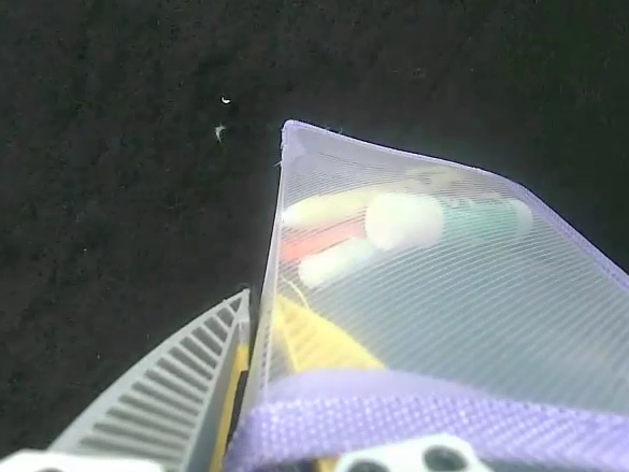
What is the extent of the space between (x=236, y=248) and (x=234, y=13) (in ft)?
0.413

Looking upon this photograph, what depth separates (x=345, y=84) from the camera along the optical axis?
268mm

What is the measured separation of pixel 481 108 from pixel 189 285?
0.618 feet

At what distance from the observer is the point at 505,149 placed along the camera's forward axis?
10.96 inches

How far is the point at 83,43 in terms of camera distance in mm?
252

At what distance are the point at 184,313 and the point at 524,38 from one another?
243mm

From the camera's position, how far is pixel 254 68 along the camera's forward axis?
26.2 cm

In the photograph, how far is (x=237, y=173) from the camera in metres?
0.262

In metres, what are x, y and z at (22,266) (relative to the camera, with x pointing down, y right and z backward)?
(0.015, -0.151, -0.251)

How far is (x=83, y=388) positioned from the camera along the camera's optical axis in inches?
10.03

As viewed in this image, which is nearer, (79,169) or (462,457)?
(462,457)

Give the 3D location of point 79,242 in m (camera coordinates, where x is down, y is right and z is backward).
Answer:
(0.003, -0.123, -0.254)

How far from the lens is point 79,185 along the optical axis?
0.253m

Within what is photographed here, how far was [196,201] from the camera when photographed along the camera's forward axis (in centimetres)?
26.0

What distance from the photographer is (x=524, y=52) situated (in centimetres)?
27.9

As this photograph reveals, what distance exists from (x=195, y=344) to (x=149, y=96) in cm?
18.8

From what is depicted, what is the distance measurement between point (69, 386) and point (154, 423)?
7.88 inches

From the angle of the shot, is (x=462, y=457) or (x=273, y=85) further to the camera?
(x=273, y=85)

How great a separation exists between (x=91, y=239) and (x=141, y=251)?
0.026m

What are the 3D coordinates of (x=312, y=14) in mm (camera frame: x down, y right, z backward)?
(-120, -1, -266)

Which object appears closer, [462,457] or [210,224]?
[462,457]
